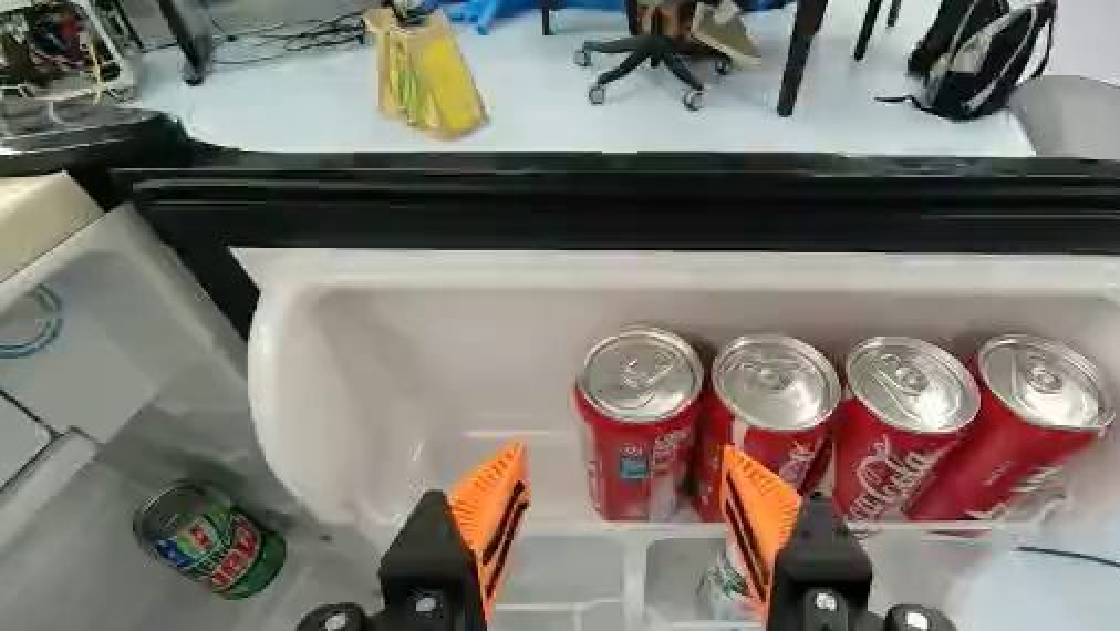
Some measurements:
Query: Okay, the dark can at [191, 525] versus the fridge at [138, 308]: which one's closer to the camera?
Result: the fridge
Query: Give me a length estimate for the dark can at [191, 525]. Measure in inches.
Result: 4.7 inches
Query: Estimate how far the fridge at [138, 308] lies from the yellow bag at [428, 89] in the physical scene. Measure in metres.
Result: 1.878 metres
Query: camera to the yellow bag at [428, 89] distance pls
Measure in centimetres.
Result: 181.7 centimetres
